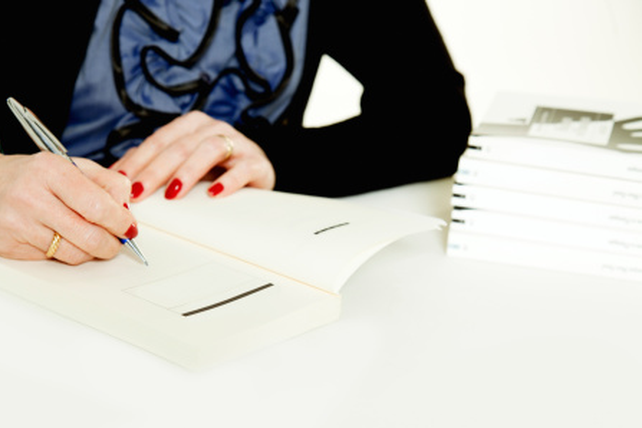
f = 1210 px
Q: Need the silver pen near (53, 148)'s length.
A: About 12.8 cm
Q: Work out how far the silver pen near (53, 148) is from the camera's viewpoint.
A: About 71.6 cm
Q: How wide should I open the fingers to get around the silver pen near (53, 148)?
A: About 0.9 cm
